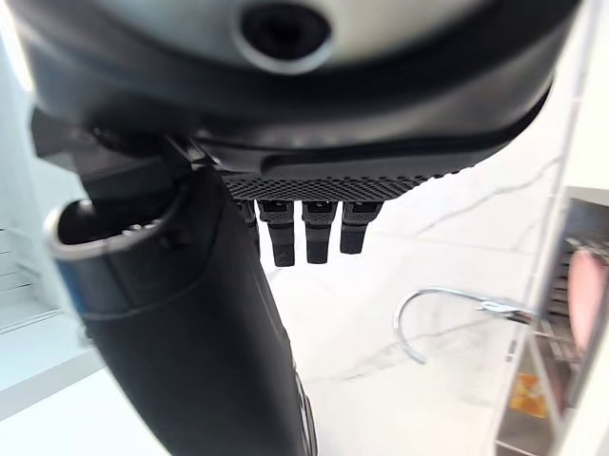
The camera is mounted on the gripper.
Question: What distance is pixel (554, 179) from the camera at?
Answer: Approximately 70.7 cm.

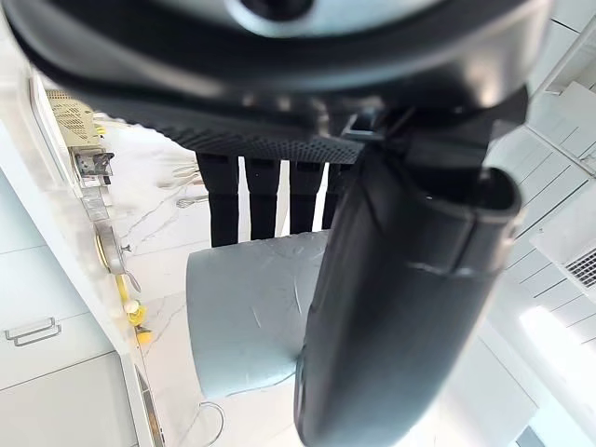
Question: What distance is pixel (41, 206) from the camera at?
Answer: Approximately 61.6 cm.

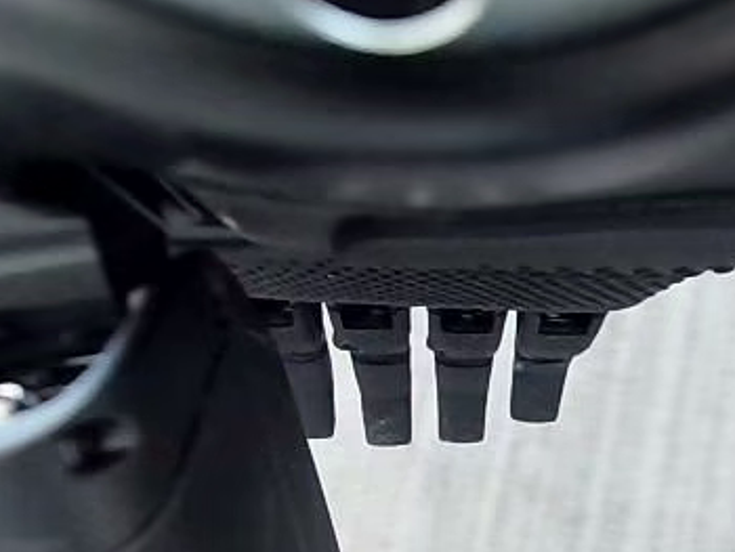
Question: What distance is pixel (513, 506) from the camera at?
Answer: Approximately 65.6 cm.

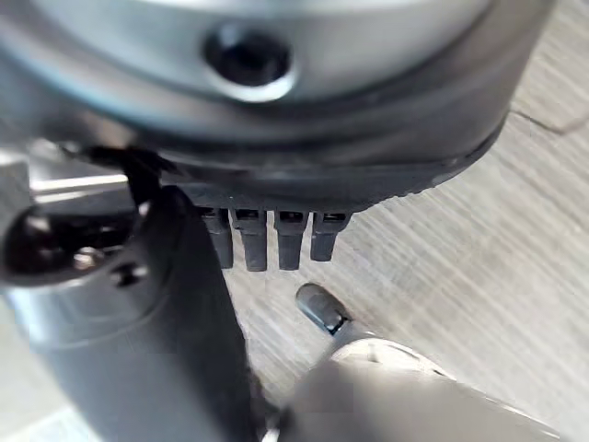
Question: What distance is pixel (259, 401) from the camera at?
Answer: Approximately 8.6 cm.

